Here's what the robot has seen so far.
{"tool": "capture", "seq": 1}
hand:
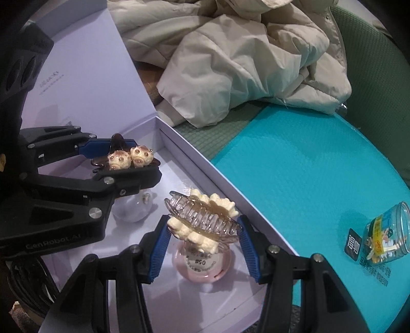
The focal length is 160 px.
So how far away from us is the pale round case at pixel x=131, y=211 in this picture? ~142 mm
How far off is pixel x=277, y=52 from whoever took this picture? ~155 mm
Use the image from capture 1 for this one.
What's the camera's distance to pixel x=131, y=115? ~165 mm
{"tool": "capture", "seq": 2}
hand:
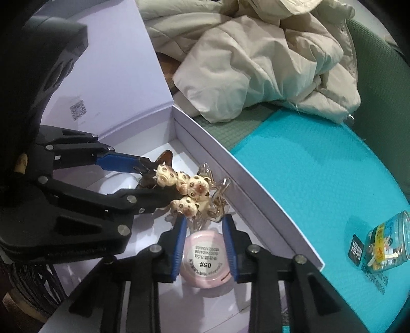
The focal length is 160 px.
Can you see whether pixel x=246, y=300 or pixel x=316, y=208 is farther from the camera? pixel x=316, y=208
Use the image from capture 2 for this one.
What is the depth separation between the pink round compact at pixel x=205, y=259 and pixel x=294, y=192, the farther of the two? ~62 mm
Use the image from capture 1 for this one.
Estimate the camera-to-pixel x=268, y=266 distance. ~65 mm
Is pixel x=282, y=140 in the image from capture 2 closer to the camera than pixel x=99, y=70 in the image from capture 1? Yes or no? no
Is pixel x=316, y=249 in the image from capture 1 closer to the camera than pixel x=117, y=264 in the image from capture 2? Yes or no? no
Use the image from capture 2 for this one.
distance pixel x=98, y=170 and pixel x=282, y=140 ~263 mm
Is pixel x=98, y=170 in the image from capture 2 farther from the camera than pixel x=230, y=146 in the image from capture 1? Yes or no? no
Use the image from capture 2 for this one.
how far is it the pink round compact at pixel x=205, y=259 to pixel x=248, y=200 ~58 mm
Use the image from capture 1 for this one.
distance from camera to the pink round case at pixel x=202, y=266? ~112 mm
